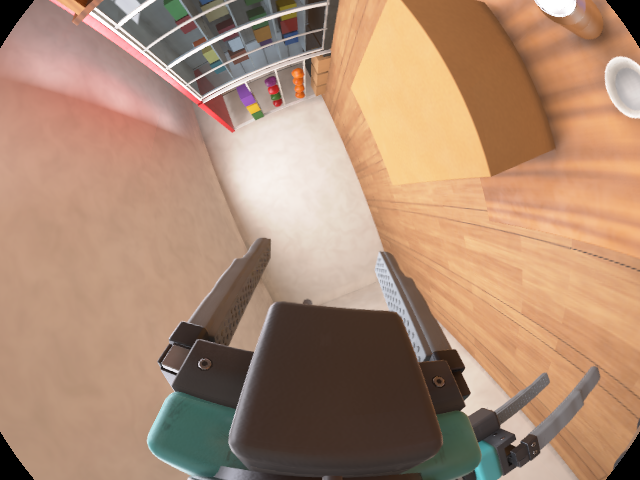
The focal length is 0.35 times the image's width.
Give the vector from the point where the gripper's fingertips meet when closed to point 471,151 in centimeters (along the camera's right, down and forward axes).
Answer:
(18.1, -11.9, 4.8)

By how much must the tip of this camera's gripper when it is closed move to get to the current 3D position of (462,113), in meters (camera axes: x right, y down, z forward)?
(0.164, -0.160, 0.029)

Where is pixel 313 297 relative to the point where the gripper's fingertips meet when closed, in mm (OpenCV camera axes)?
(-174, 1498, 5604)

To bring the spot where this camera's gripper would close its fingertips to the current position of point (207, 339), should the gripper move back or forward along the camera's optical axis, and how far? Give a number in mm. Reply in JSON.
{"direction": "back", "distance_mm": 97}

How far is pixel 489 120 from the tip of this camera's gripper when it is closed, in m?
0.25

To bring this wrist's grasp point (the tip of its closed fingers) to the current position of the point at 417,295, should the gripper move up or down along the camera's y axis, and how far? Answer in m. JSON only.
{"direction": "down", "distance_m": 0.019}

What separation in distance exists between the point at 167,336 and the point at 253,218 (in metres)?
3.79

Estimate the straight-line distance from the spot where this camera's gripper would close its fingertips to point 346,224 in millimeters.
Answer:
5337

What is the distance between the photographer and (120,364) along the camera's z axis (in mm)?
1124

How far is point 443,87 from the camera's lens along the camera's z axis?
0.664ft

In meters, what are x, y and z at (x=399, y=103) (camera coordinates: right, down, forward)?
(0.136, -0.234, 0.320)

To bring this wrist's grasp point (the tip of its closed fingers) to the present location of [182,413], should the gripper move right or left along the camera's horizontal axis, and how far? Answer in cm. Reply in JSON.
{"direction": "left", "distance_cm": 3.5}

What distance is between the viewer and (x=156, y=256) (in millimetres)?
2189

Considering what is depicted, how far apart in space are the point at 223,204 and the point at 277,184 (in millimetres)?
1384

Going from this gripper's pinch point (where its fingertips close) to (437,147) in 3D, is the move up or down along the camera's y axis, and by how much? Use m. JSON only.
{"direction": "up", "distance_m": 0.149}

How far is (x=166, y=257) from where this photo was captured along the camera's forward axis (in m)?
2.38

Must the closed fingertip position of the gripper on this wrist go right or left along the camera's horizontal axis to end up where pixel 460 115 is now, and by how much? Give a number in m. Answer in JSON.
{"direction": "right", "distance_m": 0.164}

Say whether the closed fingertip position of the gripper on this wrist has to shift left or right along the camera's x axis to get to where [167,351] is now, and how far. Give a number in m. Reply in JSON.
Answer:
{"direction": "left", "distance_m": 0.055}

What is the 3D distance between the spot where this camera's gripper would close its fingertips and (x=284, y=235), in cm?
533.7

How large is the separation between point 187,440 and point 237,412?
2.5 centimetres
